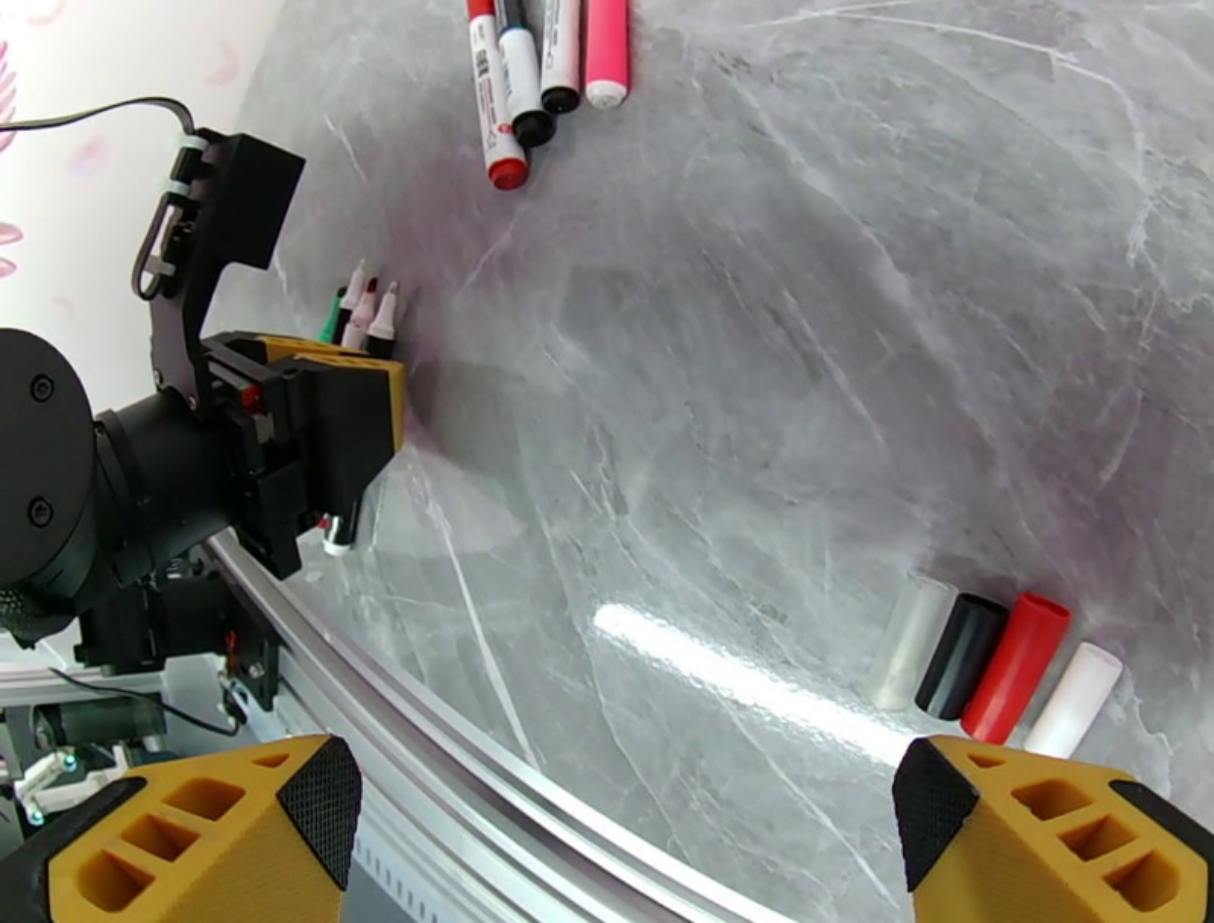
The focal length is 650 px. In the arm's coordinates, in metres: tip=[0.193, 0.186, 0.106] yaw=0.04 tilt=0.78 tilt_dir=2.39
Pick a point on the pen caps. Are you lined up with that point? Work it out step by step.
Pen caps: at (981, 659)
Spot straight below the gripper: (832, 647)
Gap right in the image ≈ 0.045 m
Gap up in the image ≈ 0.002 m
Image right, in the arm's axes = (cos(yaw), sin(yaw)) = (cos(0.04), sin(0.04)) = (0.999, 0.040)
Image up, in the arm's axes = (-sin(yaw), cos(yaw)) = (-0.040, 0.999)
Move = gap right · image right + gap up · image up = 0.045 · (0.999, 0.040) + 0.002 · (-0.040, 0.999) = (0.045, 0.004) m
New position = tip + move = (0.193, 0.186) + (0.045, 0.004) = (0.238, 0.190) m
Length of the move = √(0.045² + 0.004²) = 0.045 m
Lined up (within 0.02 m)? 0.045 ≥ 0.02, so no
